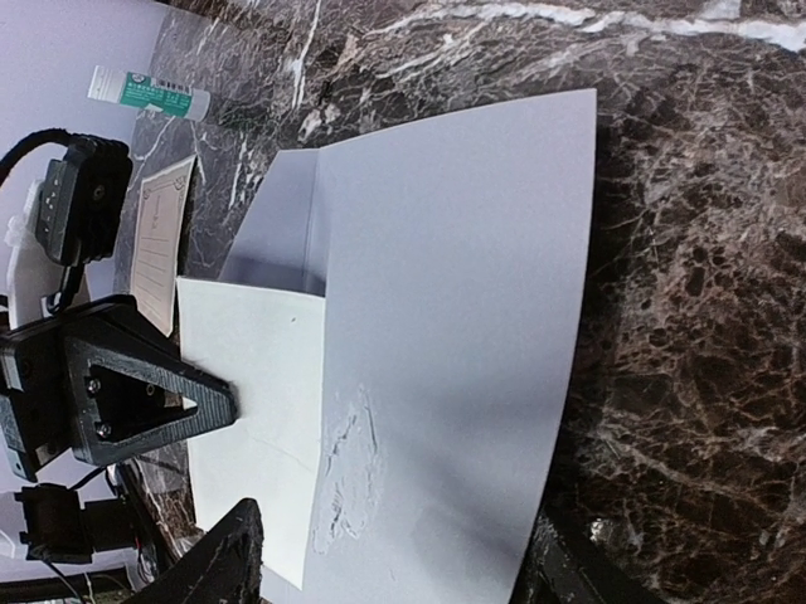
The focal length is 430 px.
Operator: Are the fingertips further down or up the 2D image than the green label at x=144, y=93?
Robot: down
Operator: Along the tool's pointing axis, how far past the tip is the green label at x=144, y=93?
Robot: approx. 0.211 meters
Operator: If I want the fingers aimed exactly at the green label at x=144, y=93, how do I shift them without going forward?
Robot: left: 0.168 meters, then up: 0.114 meters
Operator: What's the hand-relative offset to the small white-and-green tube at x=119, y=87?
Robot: left: 0.181 meters, then up: 0.120 meters, then forward: 0.198 meters
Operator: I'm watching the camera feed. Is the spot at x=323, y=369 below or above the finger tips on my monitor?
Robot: above
